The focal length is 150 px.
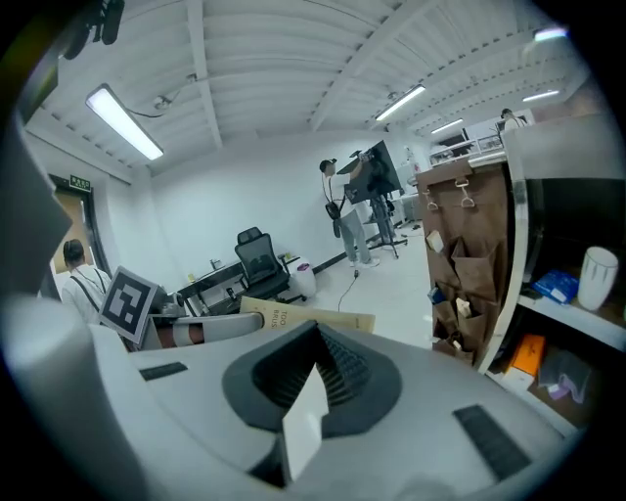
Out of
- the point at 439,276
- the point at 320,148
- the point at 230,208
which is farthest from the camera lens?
the point at 320,148

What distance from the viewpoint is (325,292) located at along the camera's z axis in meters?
1.93

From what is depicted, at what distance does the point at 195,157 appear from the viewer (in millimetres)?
1755

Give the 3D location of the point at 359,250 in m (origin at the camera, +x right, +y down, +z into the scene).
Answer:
(0.663, 0.017, 2.148)

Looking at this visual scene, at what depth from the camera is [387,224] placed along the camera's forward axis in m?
2.26

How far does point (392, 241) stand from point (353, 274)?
35.08 inches

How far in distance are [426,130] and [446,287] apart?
201.75 inches

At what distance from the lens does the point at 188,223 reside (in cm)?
180.8

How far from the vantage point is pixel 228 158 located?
6.366 ft

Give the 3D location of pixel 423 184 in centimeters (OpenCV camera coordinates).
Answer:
(27.0, -16.1, 30.4)

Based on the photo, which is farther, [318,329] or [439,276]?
[439,276]

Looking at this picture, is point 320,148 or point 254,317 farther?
point 320,148

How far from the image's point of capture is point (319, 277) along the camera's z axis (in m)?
2.40

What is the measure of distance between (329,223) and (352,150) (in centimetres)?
166.6

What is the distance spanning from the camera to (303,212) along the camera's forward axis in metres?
2.38

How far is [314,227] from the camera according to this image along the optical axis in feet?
8.05

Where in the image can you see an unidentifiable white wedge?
(305, 424)

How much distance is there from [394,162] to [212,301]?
4.63 metres
